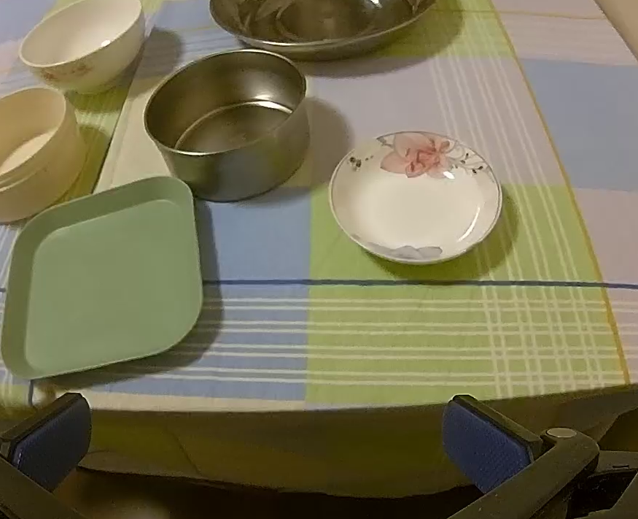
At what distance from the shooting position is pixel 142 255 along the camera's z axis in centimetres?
34.6

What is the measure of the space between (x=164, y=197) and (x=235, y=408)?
16.4 cm

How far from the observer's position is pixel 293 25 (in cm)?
47.8

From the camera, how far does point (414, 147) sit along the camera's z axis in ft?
1.165

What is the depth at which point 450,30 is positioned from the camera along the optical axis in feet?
1.499

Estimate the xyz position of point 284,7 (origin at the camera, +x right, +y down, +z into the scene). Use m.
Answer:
(-0.029, -0.247, 0.498)

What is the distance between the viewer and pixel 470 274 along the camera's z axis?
1.025 ft

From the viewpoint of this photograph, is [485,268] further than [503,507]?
Yes

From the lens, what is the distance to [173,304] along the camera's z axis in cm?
32.1

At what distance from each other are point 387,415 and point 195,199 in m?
0.197

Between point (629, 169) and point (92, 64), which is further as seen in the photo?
point (92, 64)

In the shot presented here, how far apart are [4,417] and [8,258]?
124 mm

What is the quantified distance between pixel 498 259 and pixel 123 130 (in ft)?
1.027

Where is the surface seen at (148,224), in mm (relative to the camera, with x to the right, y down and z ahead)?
(-116, -24, 360)

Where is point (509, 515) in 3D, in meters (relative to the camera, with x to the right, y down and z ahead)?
(0.027, 0.035, 0.066)

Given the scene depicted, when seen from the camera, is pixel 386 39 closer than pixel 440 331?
No

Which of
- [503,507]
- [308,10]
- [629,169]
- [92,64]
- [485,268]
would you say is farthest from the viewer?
[308,10]

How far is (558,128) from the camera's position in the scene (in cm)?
37.4

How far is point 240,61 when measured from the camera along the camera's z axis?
15.48 inches

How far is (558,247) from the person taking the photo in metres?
0.316

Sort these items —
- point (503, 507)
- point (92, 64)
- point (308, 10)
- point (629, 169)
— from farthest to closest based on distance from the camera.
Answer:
point (308, 10) > point (92, 64) > point (629, 169) > point (503, 507)

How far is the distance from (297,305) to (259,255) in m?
0.045

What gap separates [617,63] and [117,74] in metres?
0.452
